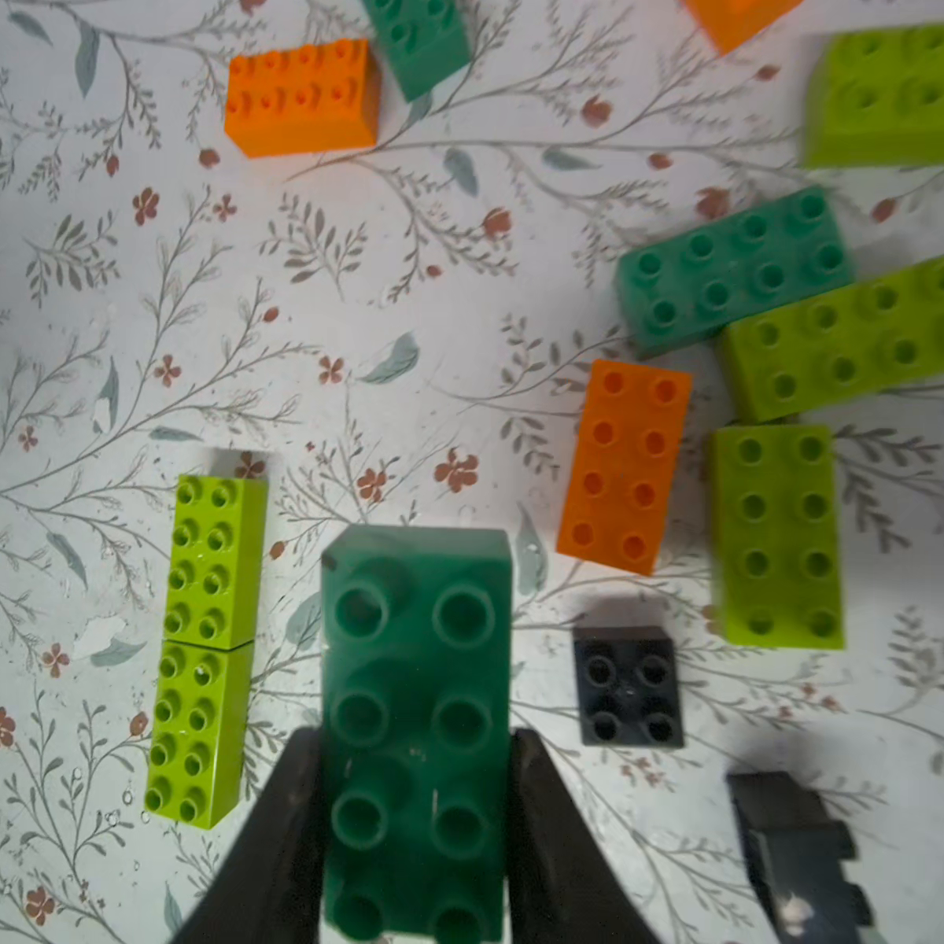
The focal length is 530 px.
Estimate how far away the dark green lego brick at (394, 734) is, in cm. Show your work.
True size ≈ 3.0 cm
Edge pixels: (323, 733), (509, 736)
Size in the image = √((509 - 323)² + (736 - 733)²) = 186 px
Depth = focal length · true size / size in the image = 530 · 3.0 / 186 = 8.5 cm
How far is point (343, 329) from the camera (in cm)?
22.9
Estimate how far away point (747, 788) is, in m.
0.169
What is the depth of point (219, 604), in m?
0.216
